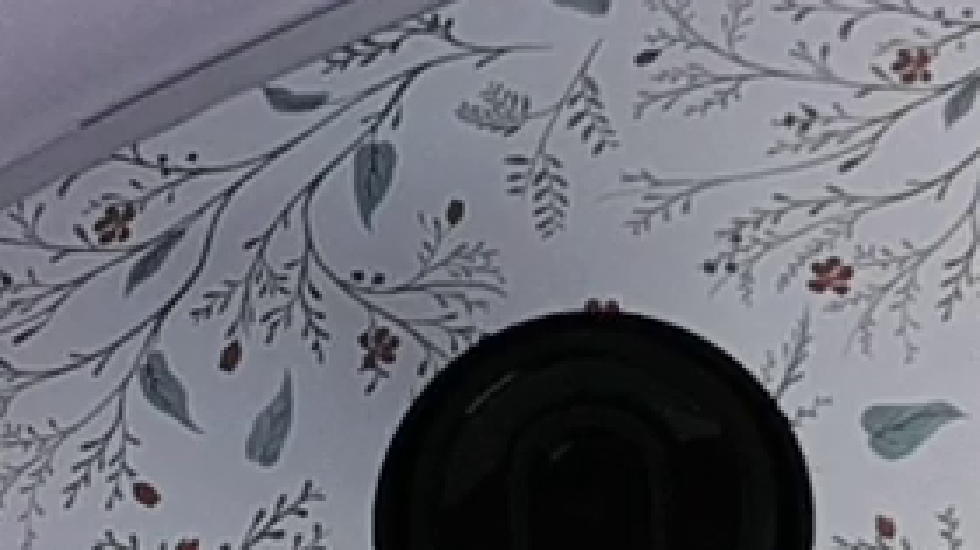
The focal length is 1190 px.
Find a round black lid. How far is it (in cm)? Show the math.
Position in the image: (596, 488)
Opposite edges: (376, 525), (810, 525)
Apparent size = 810 - 376 = 434 px
Physical size: about 8.6 cm
Depth = focal length * physical size / apparent size = 1190 * 8.6 / 434 = 23.6 cm
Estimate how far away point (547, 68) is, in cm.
41.0
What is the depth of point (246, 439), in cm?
35.6
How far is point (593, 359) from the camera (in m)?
0.239
